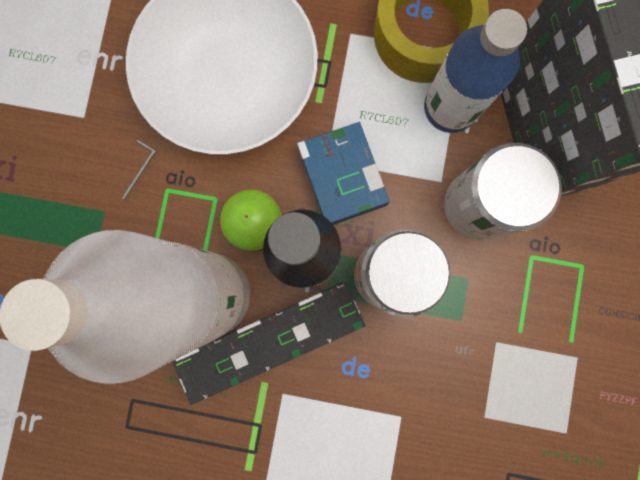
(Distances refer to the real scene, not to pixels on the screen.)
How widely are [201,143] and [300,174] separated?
105mm

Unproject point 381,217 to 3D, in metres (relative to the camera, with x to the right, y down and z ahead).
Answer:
(0.064, -0.023, 0.530)

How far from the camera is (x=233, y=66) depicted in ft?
1.776

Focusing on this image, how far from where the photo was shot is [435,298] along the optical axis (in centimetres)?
38.2

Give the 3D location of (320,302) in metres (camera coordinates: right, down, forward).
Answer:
(0.000, 0.060, 0.488)

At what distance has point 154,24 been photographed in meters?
0.516

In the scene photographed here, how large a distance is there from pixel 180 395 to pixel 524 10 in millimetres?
541

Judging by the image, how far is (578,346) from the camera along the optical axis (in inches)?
20.32

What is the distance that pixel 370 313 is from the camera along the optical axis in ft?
1.713

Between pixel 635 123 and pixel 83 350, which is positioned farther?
pixel 635 123

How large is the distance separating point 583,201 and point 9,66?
624mm

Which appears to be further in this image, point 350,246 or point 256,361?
point 350,246

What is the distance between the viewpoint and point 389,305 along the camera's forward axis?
38.2cm

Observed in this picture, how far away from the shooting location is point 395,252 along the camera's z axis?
1.264 feet

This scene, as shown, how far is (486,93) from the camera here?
42.3 centimetres

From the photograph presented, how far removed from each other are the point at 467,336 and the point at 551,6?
30.7 cm

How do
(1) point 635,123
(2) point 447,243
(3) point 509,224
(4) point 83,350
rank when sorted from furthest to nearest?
(2) point 447,243 → (3) point 509,224 → (1) point 635,123 → (4) point 83,350
